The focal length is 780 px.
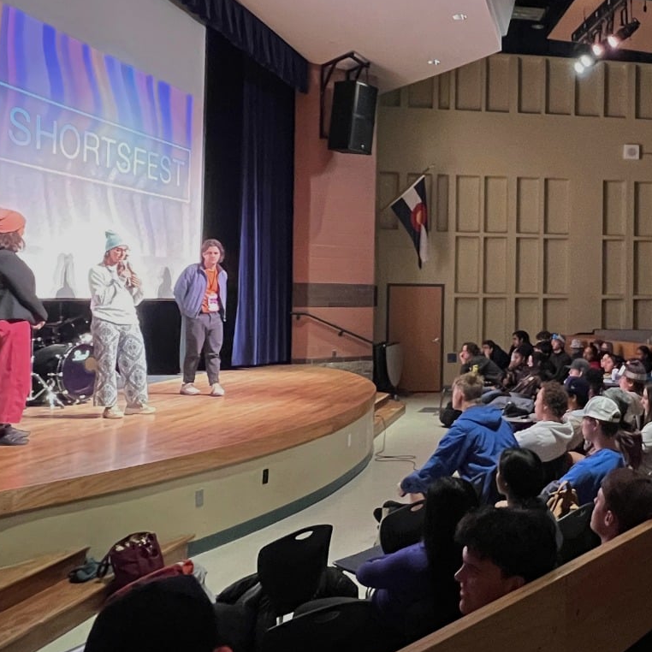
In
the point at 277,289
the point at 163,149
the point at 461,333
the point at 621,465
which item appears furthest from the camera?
the point at 461,333

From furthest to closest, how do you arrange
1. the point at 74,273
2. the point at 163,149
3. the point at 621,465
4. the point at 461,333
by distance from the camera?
the point at 461,333, the point at 163,149, the point at 74,273, the point at 621,465

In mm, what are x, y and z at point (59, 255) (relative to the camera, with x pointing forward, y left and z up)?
(5633, 1886, 498)

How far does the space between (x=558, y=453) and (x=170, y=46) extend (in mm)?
5271

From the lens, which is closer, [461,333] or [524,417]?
[524,417]

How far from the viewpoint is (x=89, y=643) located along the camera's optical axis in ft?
3.46

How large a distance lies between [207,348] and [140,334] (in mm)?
1114

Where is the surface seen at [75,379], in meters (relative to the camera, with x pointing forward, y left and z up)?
(5.78, 1.83, -0.39)

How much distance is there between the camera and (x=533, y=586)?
3.60 ft

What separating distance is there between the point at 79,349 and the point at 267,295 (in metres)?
4.07

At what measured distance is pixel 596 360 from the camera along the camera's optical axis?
8.51m

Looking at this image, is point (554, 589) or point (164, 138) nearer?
point (554, 589)

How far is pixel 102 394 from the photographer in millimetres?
5297

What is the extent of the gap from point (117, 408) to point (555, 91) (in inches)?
370

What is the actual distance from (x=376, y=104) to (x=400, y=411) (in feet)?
12.9

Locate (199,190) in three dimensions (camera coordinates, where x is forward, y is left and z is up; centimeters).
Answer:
(761, 121, 131)

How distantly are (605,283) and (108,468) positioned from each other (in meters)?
10.2

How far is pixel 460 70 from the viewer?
38.9ft

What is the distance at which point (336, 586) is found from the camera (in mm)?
2504

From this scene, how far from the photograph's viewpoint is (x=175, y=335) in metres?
8.15

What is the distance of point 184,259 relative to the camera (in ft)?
24.1

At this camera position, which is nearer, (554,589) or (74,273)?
(554,589)

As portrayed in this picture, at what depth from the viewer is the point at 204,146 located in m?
7.90
